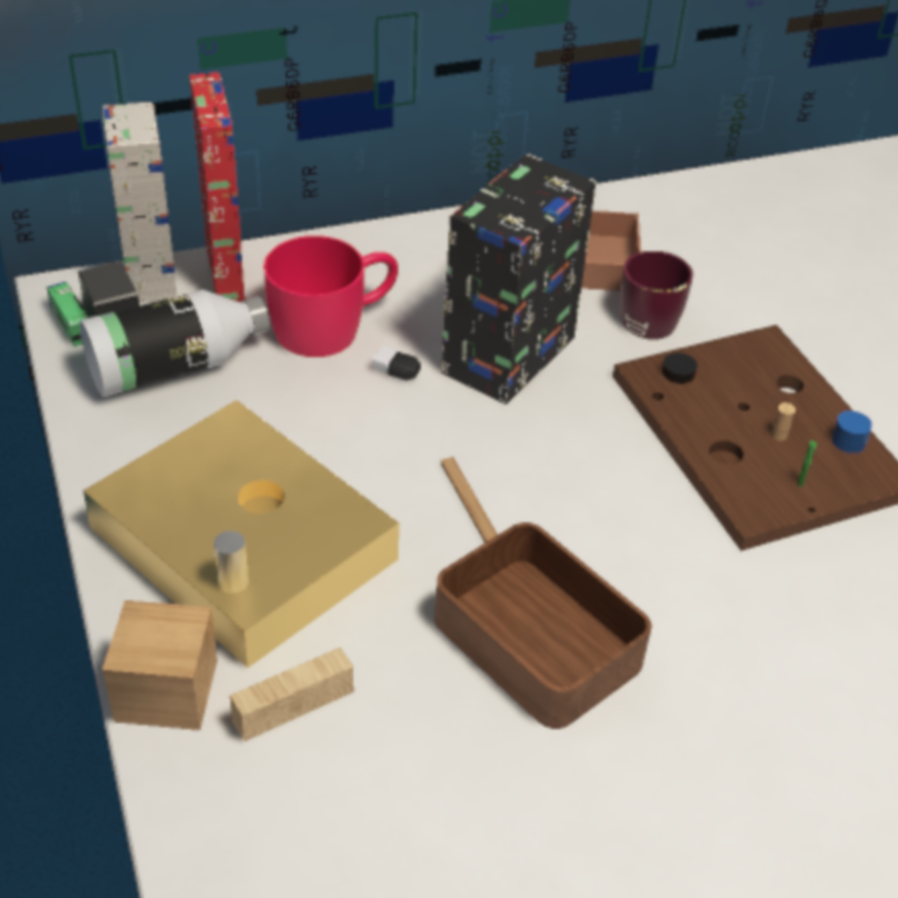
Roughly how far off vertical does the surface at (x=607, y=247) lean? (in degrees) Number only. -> 89
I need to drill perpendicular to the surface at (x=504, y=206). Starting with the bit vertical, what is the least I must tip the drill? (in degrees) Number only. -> 0
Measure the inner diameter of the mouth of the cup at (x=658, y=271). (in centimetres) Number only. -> 5.4
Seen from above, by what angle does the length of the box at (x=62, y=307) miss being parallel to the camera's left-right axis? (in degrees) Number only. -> 60
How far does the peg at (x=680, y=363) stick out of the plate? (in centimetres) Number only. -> 1.0
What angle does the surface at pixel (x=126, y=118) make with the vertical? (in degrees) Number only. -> 90
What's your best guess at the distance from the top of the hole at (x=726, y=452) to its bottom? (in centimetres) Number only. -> 1.1
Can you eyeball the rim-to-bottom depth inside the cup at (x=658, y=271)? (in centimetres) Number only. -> 5.3
